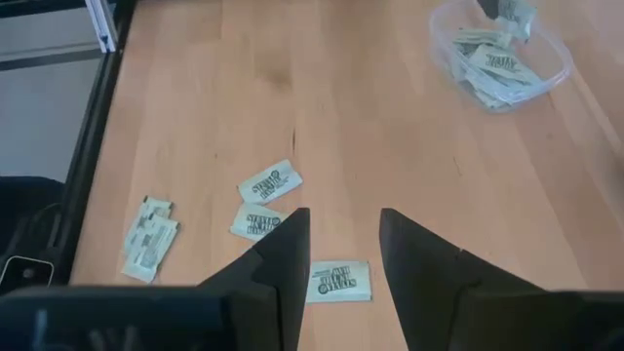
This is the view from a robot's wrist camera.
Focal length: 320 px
Tell me by how much the surface at (179,173) is farther from the camera than the surface at (479,250). (Unit: cm)
6.2 centimetres

Tell me by how much the surface at (439,193) is farther from the camera than the surface at (381,333). (Unit: cm)
4.9 centimetres

Tell me by how much the surface at (563,48) is farther from the camera than the loose sachet seen at (339,283). (Unit: cm)
9.6 centimetres

Where along the depth axis is the surface at (424,264), counting from the camera in cm?
7.3 centimetres

I'm checking: the surface at (279,336) further than 20 centimetres from the camera? Reply YES or NO.
NO

Give me the direct distance from the surface at (479,250) to the loose sachet seen at (339,283). (Unit: cm)
13.1 centimetres

